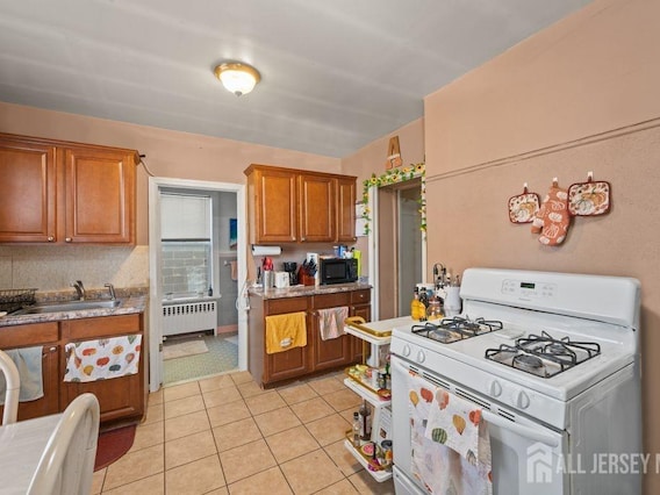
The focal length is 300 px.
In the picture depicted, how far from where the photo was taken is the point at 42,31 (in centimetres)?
168

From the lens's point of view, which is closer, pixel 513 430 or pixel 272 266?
pixel 513 430

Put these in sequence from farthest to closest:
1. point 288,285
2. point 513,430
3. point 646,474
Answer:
point 288,285
point 646,474
point 513,430

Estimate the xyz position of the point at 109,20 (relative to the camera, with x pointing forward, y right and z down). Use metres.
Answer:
(1.60, -1.15, -1.18)

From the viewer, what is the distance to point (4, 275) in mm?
2456

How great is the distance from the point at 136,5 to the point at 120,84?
0.91 meters

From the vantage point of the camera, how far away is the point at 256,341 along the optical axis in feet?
10.2

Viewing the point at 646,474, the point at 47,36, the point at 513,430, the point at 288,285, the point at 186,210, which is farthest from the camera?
the point at 186,210

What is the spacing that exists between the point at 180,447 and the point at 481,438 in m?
2.04

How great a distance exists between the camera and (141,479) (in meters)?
1.84

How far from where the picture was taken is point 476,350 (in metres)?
1.28

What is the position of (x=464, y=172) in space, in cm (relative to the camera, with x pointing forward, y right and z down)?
(207, 93, -52)

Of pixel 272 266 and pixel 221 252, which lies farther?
pixel 221 252

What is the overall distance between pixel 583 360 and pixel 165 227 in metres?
4.87

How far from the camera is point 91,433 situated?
735mm

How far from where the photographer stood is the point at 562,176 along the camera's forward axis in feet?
5.16

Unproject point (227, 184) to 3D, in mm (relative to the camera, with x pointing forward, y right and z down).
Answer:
(3320, -1118, -690)

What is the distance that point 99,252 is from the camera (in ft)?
9.08

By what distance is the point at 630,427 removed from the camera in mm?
1240

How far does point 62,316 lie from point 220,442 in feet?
4.65

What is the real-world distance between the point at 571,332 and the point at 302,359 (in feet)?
7.48

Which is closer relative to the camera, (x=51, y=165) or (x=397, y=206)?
(x=51, y=165)

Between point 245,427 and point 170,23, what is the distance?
2.69m
